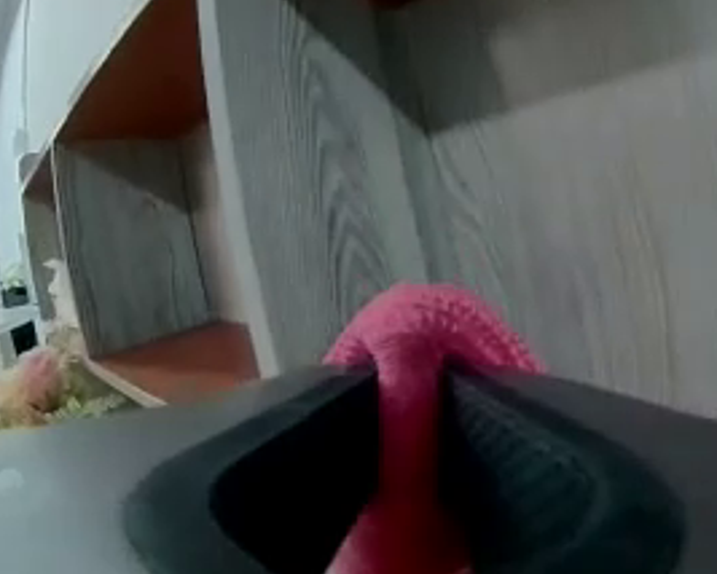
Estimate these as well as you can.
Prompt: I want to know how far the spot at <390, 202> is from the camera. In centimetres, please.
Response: Approximately 19.7cm.

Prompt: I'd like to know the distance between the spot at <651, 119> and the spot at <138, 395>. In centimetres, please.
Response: Approximately 33.9cm.

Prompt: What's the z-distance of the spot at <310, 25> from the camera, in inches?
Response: Approximately 6.2in.

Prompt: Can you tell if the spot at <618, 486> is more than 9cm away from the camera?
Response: No.

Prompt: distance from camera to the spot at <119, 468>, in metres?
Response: Approximately 0.062m.

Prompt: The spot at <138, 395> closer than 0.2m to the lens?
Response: No.

